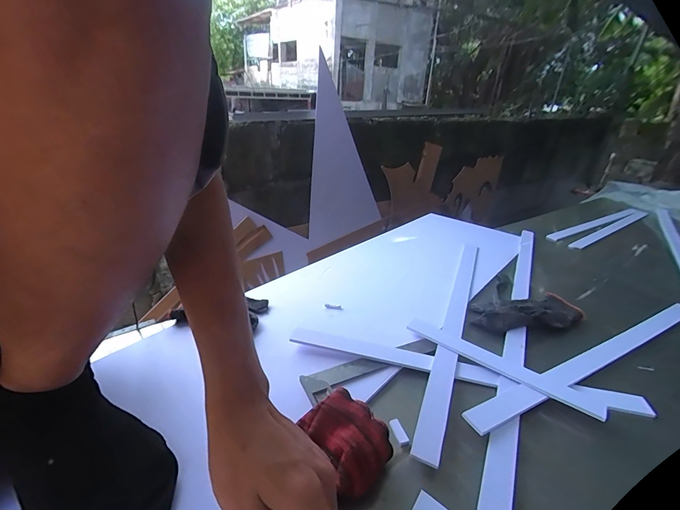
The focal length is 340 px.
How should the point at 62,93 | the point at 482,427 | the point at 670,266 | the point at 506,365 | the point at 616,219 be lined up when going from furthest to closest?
the point at 616,219 > the point at 670,266 > the point at 506,365 > the point at 482,427 > the point at 62,93

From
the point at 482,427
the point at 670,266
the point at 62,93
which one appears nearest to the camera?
the point at 62,93

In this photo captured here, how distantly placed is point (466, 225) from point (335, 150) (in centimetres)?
65.6

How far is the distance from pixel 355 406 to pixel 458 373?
160mm

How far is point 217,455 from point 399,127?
145.3 cm

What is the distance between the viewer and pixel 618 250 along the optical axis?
31.22 inches

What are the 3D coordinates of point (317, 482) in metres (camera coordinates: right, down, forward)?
(-0.014, 0.142, 0.212)

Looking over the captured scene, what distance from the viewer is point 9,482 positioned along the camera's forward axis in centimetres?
26.8

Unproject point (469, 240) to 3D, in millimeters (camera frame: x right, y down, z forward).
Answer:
(323, -37, 842)

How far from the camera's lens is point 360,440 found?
310 millimetres

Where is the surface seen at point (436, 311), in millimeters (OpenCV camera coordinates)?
(151, 88, 534)

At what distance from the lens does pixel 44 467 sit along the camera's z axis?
283mm

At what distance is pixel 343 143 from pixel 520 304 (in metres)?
0.972

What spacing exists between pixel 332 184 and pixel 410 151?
39.2cm

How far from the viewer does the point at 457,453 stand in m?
0.337

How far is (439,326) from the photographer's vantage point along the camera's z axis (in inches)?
19.35

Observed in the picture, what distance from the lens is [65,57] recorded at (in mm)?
103

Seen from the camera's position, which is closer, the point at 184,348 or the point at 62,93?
the point at 62,93

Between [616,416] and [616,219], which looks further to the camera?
[616,219]

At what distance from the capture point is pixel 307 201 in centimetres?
127.2

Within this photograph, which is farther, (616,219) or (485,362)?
(616,219)

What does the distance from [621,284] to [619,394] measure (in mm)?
361

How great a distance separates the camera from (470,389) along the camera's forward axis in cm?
40.8
